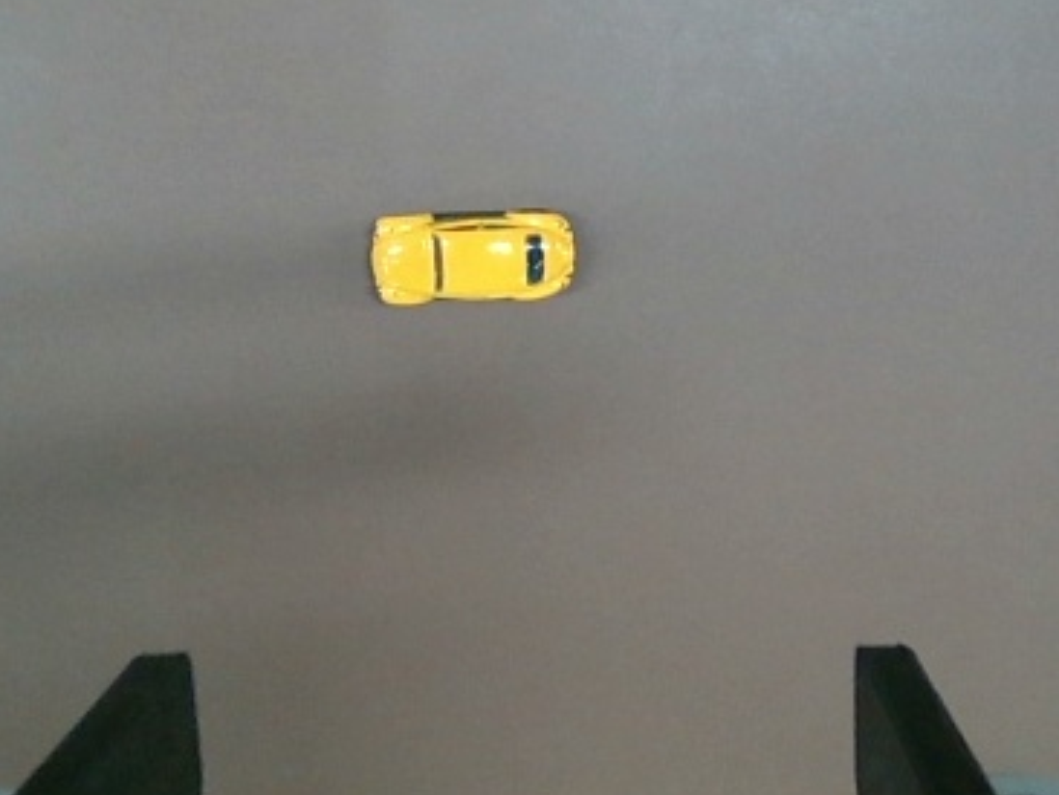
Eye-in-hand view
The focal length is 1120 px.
| width (the yellow beetle car at [475, 255]) | 4.4 cm |
| est. length of the yellow beetle car at [475, 255] | 10.2 cm |
| estimated depth of the yellow beetle car at [475, 255] | 56.0 cm |
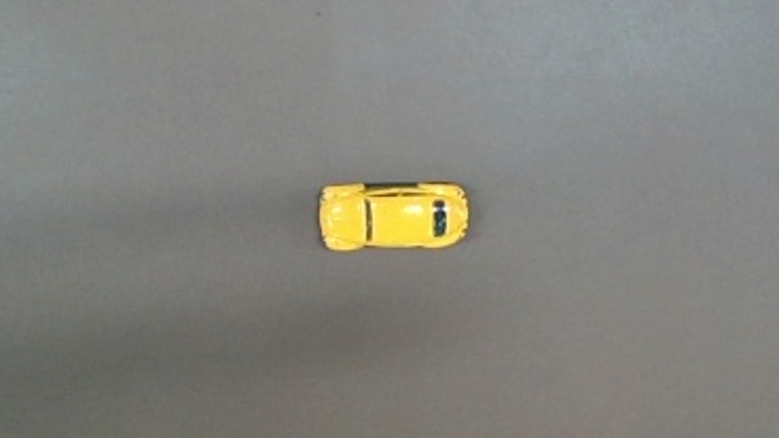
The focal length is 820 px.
| estimated depth of the yellow beetle car at [413, 214] | 55.9 cm |
